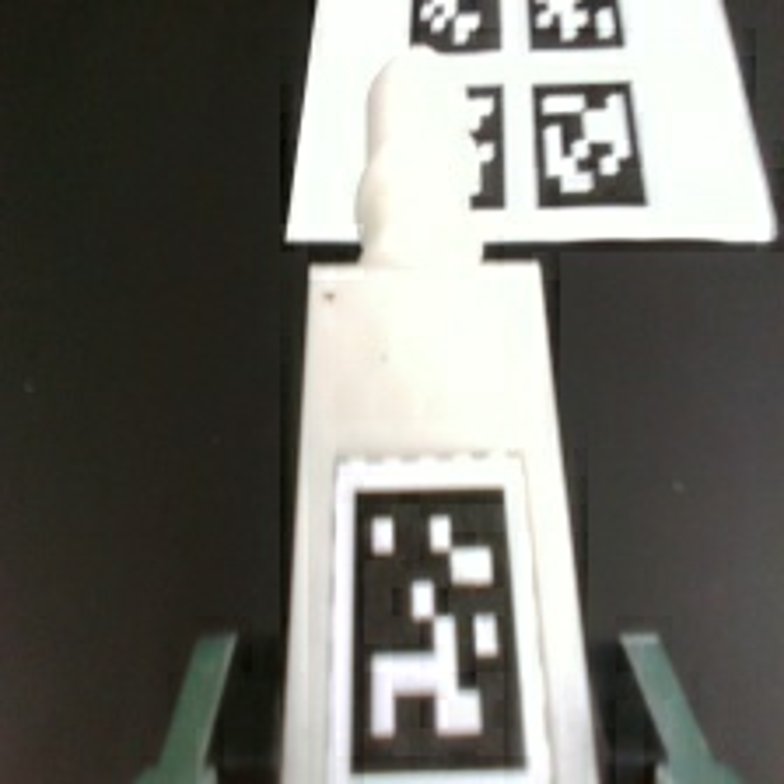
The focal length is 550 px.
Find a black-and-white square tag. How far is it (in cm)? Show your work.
Location: (586, 134)
Edge pixels: (536, 147), (633, 143)
Span in the image = √((633 − 536)² + (147 − 143)²) = 97 px
Real span ≈ 4.5 cm
Depth = focal length × real span ÷ span in the image = 550 × 4.5 ÷ 97 = 25.5 cm
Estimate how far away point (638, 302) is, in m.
0.229
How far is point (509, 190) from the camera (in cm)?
25.3
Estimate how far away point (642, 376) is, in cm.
21.7
